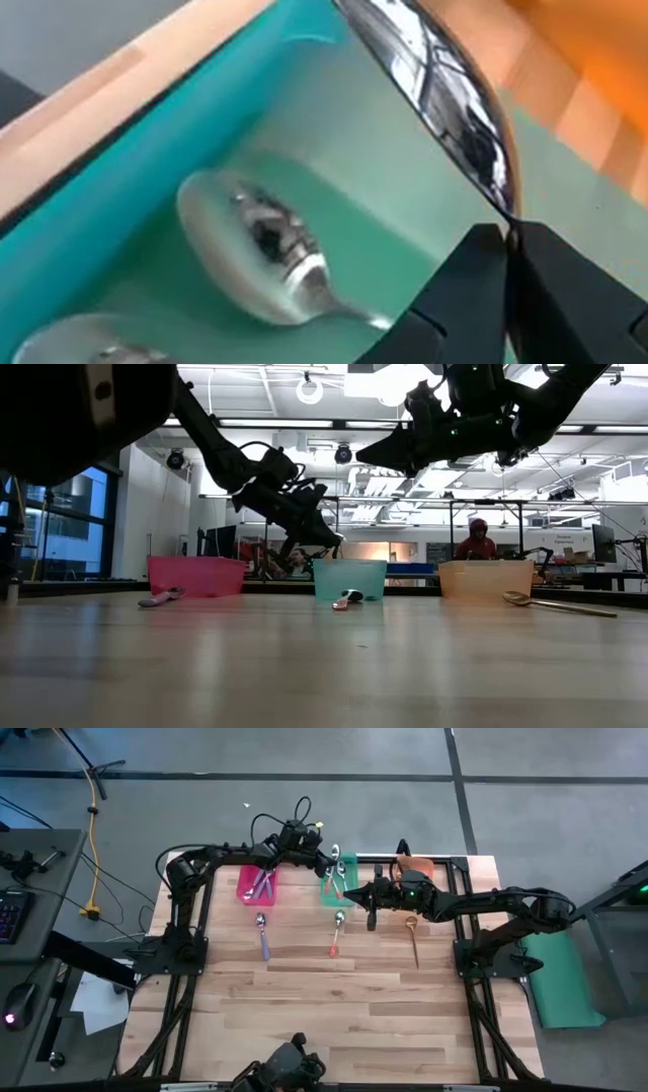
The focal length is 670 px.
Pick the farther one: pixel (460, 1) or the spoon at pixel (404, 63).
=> Between pixel (460, 1) and the spoon at pixel (404, 63), the more distant from the lens is pixel (460, 1).
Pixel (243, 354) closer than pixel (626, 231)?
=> Yes.
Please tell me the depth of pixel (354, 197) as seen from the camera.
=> The estimated depth of pixel (354, 197) from the camera is 226 mm.
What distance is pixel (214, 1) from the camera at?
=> Pixel (214, 1) has a depth from the camera of 239 mm.
